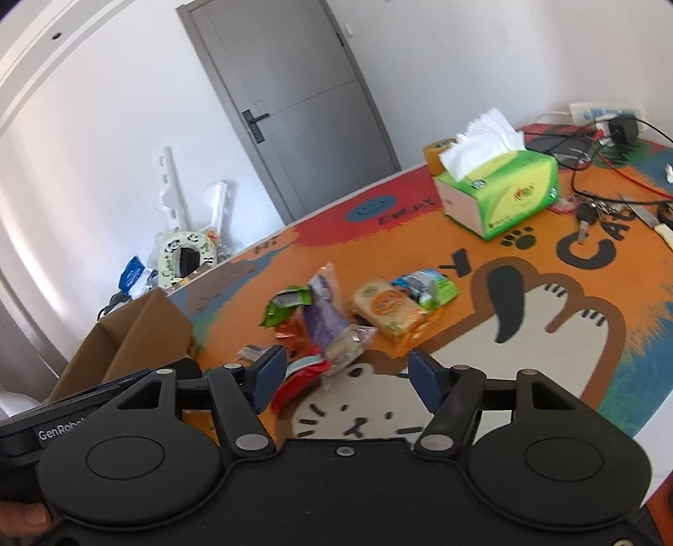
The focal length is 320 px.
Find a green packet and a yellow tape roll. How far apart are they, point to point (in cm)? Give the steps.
Green packet: at (281, 305), depth ≈ 30.6 cm
Yellow tape roll: at (431, 152), depth ≈ 53.5 cm
Offset across the image ≈ 34.1 cm
Depth offset = 53.5 - 30.6 = 22.9 cm
Straight-line distance = √(offset across the image² + depth offset²) = √(34.1² + 22.9²) = 41.1 cm
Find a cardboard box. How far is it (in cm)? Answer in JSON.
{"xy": [146, 334], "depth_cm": 29.0}
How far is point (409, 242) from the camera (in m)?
0.39
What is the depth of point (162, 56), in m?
1.35
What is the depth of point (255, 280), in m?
0.49
